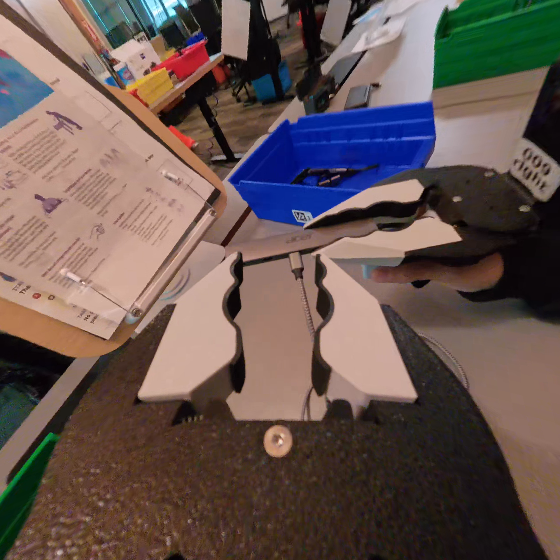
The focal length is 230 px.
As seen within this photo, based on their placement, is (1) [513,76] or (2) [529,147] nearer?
(2) [529,147]

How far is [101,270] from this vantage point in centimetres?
30.1

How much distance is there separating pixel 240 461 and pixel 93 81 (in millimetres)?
486

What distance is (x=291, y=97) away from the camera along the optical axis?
9.632ft

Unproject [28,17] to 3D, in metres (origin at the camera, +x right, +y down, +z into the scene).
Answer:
(-4.866, -5.069, 4.539)

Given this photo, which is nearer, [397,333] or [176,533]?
[176,533]

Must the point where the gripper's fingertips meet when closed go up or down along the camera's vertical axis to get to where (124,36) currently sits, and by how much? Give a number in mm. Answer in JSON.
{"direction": "up", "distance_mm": 4892}

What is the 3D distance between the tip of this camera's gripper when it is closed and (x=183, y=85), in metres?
2.002

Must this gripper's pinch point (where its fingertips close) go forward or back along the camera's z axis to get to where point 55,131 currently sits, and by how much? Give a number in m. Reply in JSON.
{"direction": "forward", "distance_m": 0.140}

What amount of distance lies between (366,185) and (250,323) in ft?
1.105

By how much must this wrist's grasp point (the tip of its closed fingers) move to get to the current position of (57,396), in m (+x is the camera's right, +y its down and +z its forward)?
(-0.400, 0.224, 0.269)

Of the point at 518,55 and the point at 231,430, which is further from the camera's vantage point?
the point at 518,55

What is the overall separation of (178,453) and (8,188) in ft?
1.252

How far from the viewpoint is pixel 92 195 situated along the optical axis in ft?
1.009

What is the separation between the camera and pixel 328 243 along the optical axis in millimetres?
179

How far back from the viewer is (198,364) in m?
0.070

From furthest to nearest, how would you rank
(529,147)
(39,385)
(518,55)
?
(39,385)
(518,55)
(529,147)

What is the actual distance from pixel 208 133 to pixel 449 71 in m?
3.422

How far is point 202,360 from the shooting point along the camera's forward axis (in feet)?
0.235

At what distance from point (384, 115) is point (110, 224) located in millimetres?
464

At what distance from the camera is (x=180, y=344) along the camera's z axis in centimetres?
7.7

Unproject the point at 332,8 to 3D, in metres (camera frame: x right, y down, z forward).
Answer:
(0.673, -3.494, 3.022)

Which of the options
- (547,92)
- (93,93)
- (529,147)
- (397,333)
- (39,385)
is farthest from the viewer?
(39,385)

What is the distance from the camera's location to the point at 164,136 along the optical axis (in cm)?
37.4

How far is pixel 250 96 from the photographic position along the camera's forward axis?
3375 mm

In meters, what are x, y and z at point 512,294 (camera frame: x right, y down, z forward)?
(0.215, 0.013, 0.217)

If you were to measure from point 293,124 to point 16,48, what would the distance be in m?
0.415
